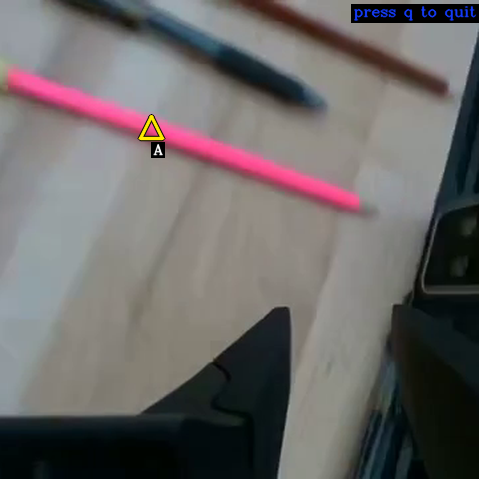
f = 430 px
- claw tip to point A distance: 10cm.
